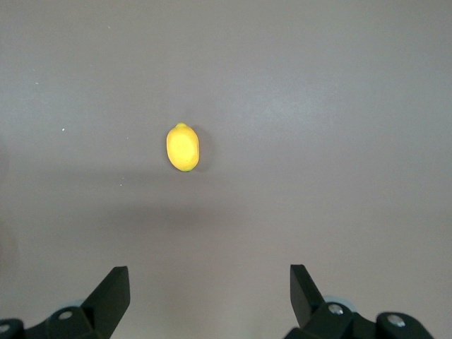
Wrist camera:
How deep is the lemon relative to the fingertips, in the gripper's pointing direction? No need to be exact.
351 millimetres
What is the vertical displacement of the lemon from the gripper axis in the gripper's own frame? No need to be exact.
71 millimetres up
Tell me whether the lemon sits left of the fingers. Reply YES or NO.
YES
